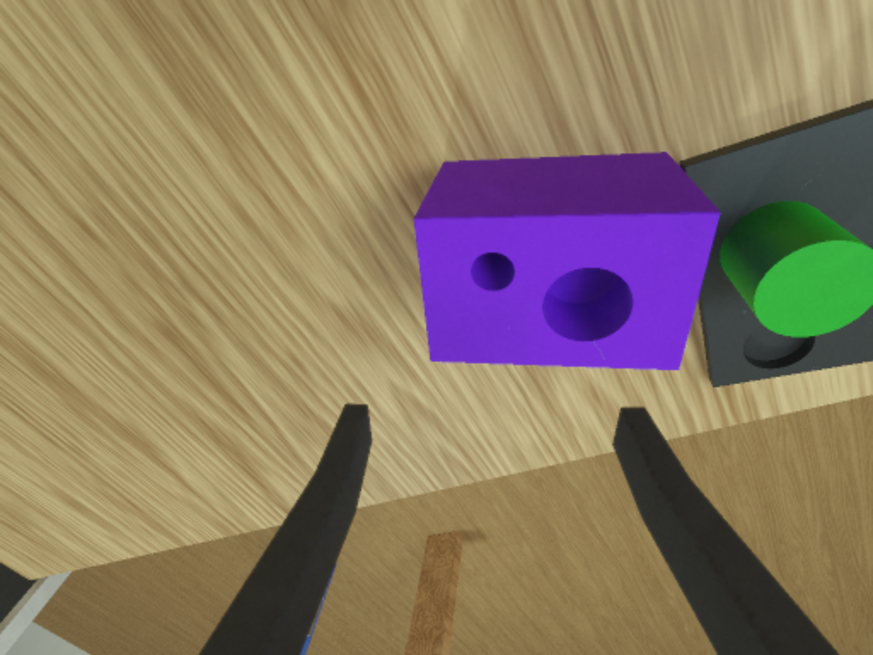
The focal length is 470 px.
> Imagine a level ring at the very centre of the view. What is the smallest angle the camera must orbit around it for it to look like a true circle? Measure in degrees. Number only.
36
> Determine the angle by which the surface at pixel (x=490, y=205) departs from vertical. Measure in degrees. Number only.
0
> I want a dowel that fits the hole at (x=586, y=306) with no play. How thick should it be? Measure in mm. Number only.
35
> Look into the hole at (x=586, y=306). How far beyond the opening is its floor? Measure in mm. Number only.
31
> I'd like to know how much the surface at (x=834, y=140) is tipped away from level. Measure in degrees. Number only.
0
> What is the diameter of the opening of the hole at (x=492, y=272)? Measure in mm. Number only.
18
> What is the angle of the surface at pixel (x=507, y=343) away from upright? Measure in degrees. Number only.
90
